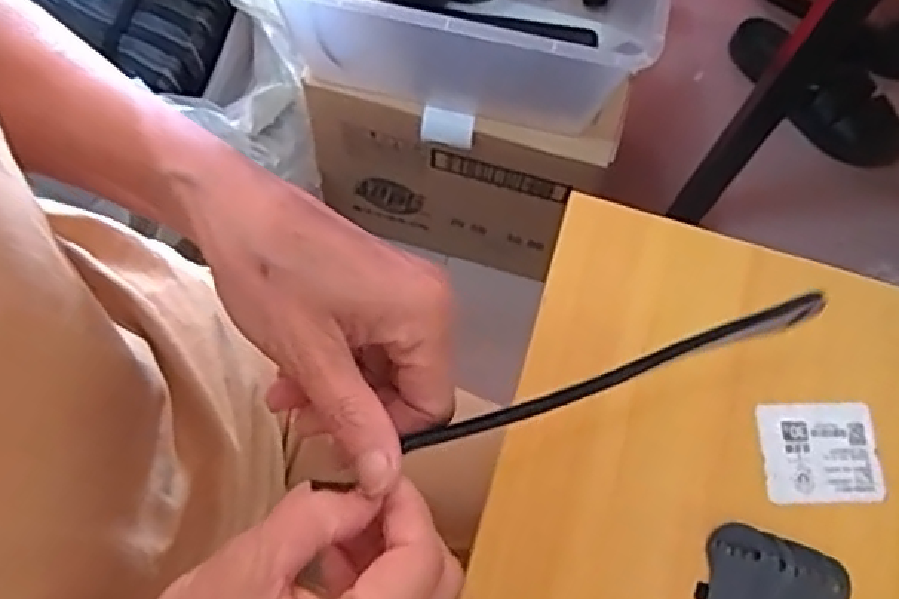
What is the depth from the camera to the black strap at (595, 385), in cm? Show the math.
Edges: (312, 488), (823, 298)
Physical span parallel to the image plane ≈ 19.9 cm
Span in the image = √((823 - 312)² + (488 - 298)²) = 545 px
Focal length ≈ 830 px
Depth = focal length × physical span / span in the image = 830 × 19.9 / 545 = 30.3 cm
